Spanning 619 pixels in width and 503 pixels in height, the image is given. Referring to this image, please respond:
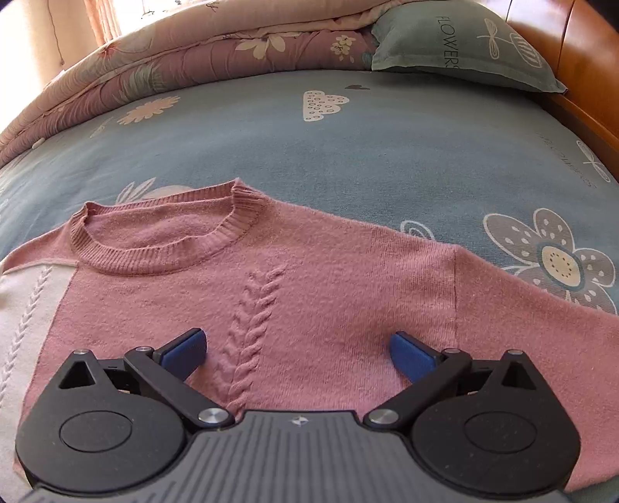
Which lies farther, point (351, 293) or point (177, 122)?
point (177, 122)

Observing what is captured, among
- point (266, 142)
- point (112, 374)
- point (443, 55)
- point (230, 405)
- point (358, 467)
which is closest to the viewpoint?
point (358, 467)

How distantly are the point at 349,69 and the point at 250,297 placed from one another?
0.604m

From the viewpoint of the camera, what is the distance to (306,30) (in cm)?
50.6

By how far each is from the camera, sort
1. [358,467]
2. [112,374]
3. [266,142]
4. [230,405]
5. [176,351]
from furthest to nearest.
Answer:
[266,142], [230,405], [176,351], [112,374], [358,467]

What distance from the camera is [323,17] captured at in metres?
0.484

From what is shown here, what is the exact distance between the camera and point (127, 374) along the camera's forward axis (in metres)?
0.077

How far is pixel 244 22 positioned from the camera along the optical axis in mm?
486

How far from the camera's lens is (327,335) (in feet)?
0.500

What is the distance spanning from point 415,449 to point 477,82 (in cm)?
70.4

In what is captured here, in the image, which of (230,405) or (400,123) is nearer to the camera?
(230,405)

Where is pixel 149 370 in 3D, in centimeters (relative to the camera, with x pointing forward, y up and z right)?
(7.4, -3.1, -4.4)

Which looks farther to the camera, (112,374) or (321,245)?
(321,245)

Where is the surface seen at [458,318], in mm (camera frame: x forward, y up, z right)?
(147, -30, 92)

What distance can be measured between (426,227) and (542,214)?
5.69 inches

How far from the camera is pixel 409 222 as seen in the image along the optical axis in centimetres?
21.2

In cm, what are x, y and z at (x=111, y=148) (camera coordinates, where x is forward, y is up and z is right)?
(39.6, 20.6, -32.9)

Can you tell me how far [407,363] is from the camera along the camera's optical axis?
0.375 feet

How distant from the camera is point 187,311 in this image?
172 mm

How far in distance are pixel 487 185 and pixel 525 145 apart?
0.171 metres

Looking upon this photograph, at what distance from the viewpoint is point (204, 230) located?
8.68 inches

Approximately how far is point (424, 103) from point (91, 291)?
49.2 centimetres
